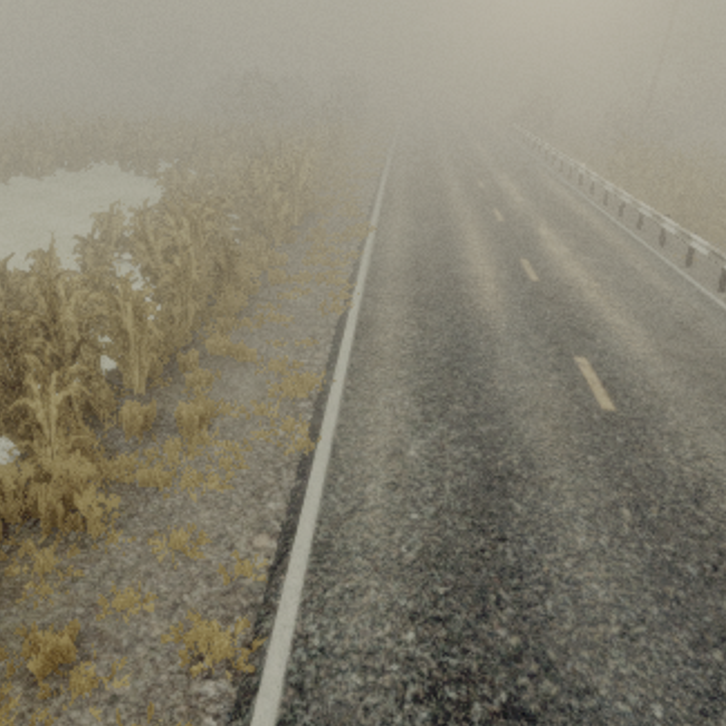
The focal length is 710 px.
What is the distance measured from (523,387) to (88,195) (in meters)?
21.0

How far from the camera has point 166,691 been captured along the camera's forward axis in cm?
564

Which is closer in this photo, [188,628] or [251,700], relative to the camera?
[251,700]

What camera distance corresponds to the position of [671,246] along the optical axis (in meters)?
20.0

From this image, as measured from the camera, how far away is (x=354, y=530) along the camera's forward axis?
727 cm

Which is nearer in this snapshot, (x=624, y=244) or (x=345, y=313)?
(x=345, y=313)

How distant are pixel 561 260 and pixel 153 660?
13590 millimetres

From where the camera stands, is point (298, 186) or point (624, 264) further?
point (298, 186)

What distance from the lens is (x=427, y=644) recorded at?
6.00m

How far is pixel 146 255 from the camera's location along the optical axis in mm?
12855

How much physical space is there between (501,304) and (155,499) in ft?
26.3

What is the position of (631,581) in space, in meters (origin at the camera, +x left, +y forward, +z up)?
(-2.32, 6.80, -1.87)

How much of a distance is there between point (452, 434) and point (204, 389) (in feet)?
11.8

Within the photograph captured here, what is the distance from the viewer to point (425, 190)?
2483 centimetres

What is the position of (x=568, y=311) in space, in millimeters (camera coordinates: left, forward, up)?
(-3735, 13506, 1025)

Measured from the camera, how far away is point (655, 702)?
5641 mm

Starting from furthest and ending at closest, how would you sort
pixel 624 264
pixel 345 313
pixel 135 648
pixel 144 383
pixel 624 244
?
1. pixel 624 244
2. pixel 624 264
3. pixel 345 313
4. pixel 144 383
5. pixel 135 648

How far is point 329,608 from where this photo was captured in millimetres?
6307

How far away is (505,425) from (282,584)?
3.88 m

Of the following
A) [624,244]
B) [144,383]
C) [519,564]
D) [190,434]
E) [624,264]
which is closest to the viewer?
[519,564]

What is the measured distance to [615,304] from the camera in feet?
46.2

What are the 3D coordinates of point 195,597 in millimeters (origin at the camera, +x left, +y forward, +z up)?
(1511, 6532, -2033)

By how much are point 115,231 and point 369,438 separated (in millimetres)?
10366
